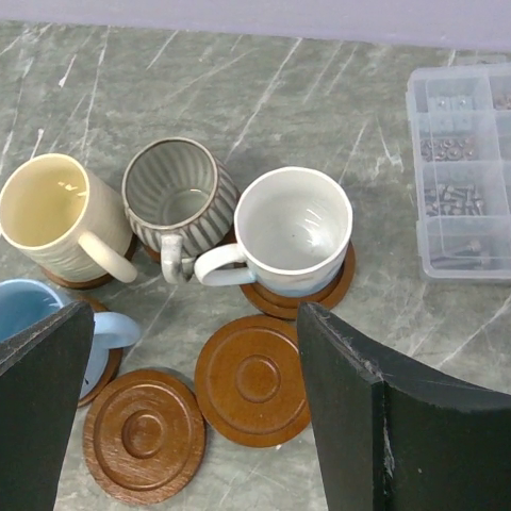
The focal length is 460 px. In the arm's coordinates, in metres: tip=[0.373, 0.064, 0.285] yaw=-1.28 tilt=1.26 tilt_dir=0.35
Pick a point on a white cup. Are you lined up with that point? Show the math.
White cup: at (295, 212)
Where the gripper would land if it went straight down: (265, 390)
Error right in the image ≈ 0.035 m
Error up in the image ≈ 0.148 m
Image right, in the arm's axes = (cos(yaw), sin(yaw)) = (cos(-1.28), sin(-1.28)) = (0.287, -0.958)
Image up, in the arm's axes = (-sin(yaw), cos(yaw)) = (0.958, 0.287)
Move = error right × image right + error up × image up = 0.035 × (0.287, -0.958) + 0.148 × (0.958, 0.287) = (0.152, 0.009) m
New position = tip + move = (0.373, 0.064) + (0.152, 0.009) = (0.525, 0.073) m
Length of the move = √(0.152² + 0.009²) = 0.152 m
Lined up (within 0.02 m)? 0.152 ≥ 0.02, so no
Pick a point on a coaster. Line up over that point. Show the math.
Coaster: at (248, 378)
Where the gripper would land if it went straight down: (265, 390)
Error right in the image ≈ -0.015 m
Error up in the image ≈ 0.011 m
Image right, in the arm's axes = (cos(yaw), sin(yaw)) = (cos(-1.28), sin(-1.28)) = (0.287, -0.958)
Image up, in the arm's axes = (-sin(yaw), cos(yaw)) = (0.958, 0.287)
Move = error right × image right + error up × image up = -0.015 × (0.287, -0.958) + 0.011 × (0.958, 0.287) = (0.006, 0.018) m
New position = tip + move = (0.373, 0.064) + (0.006, 0.018) = (0.379, 0.082) m
Length of the move = √(0.006² + 0.018²) = 0.019 m
Lined up before moving (within 0.02 m)? 0.019 < 0.02, so yes
